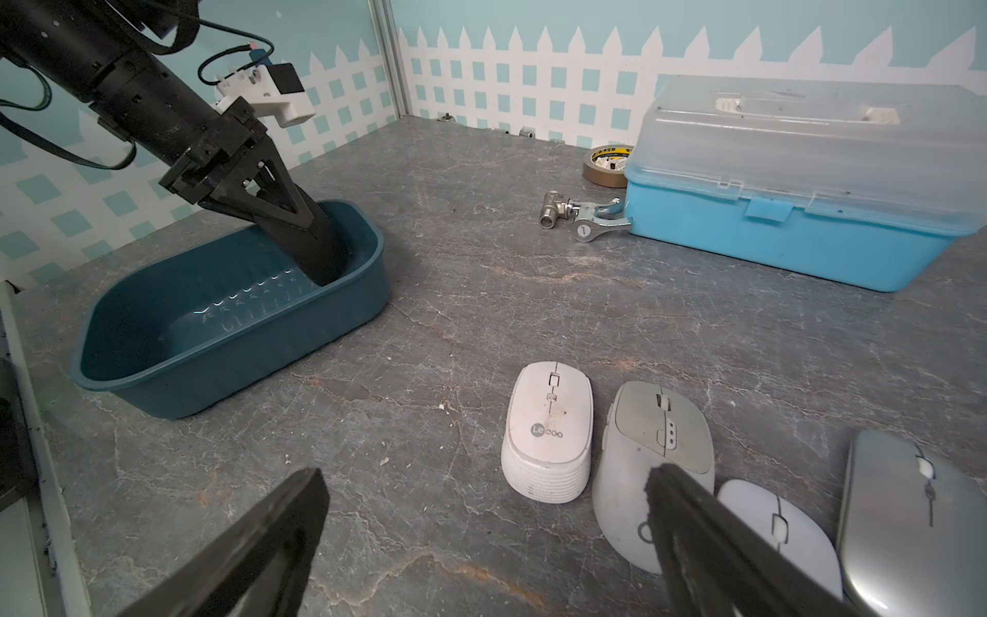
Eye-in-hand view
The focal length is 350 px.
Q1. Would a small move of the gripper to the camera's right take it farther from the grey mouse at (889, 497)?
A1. no

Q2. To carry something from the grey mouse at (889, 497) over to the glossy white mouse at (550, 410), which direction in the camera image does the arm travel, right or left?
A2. left

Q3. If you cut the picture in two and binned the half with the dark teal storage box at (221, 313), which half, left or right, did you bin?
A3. left

